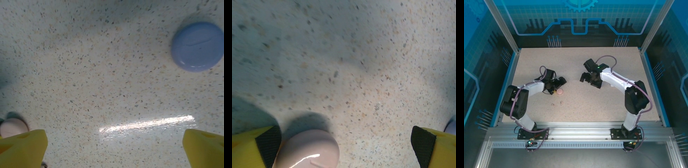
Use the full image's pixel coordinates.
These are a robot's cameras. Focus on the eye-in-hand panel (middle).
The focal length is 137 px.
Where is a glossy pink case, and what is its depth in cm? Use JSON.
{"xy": [308, 148], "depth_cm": 9.0}
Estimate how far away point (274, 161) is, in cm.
9.1
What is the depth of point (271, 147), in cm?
8.4
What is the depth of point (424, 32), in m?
0.156
